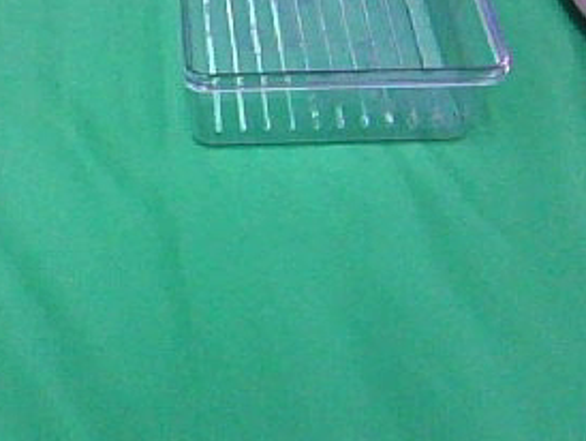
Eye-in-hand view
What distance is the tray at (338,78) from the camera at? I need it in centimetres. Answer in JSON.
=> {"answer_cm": 43.1}
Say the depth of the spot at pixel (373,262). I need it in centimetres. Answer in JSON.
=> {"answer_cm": 43.4}
